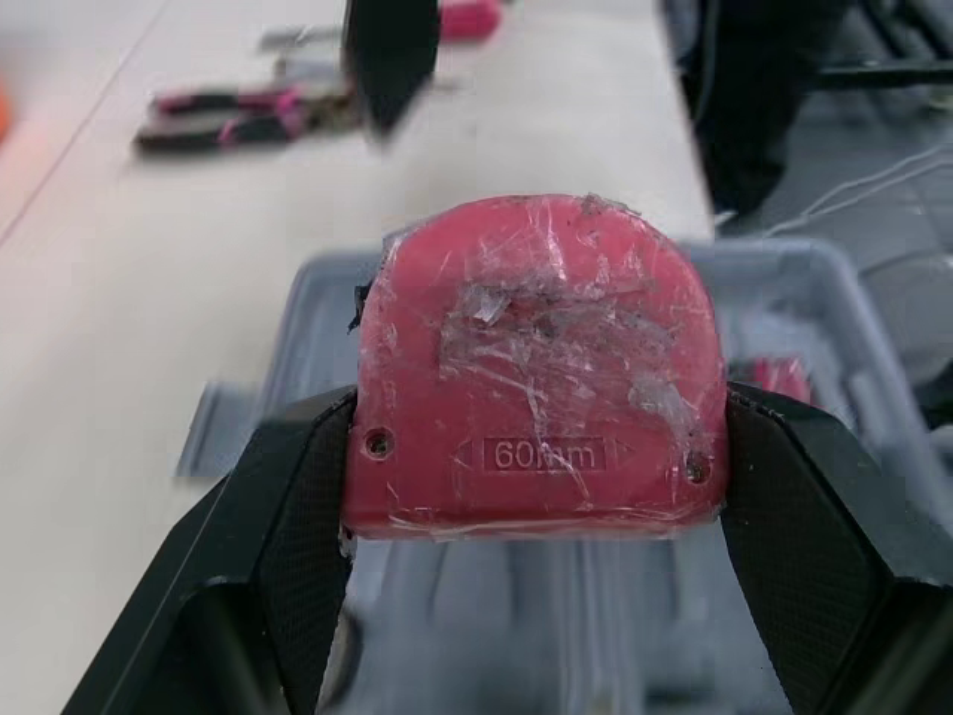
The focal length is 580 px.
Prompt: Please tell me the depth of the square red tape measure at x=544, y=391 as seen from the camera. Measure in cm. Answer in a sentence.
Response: In camera coordinates, the square red tape measure at x=544, y=391 has a depth of 8.8 centimetres.

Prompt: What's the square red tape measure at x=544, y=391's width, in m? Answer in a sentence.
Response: A gripper closing on the square red tape measure at x=544, y=391 needs an opening of about 0.058 metres.

